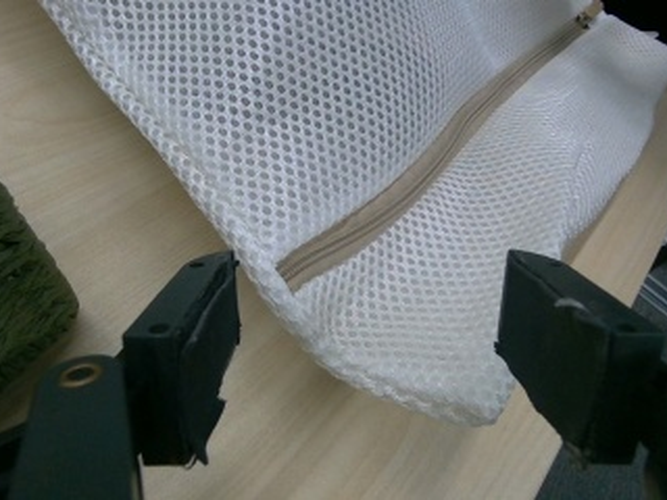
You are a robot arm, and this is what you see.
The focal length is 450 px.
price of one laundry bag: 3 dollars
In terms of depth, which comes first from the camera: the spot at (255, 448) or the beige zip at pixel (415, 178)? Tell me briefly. The spot at (255, 448), I think.
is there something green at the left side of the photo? yes, there is
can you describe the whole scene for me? a white mesh bag with a beige zip is spread over a pale wood-grain surface, its corner sitting between two dark gripper fingers. part of a fuzzy green object shows at the left edge. past the edge of the surface on the right, it's darker.
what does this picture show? a white mesh bag with a beige zip lies on a light wooden surface, with dark gripper fingers on either side of it.
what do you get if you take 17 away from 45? 45 minus 17 is 28.
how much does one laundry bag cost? 3 dollars
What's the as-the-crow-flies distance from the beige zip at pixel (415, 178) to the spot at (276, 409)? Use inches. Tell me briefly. I'd say 4.8 inches.
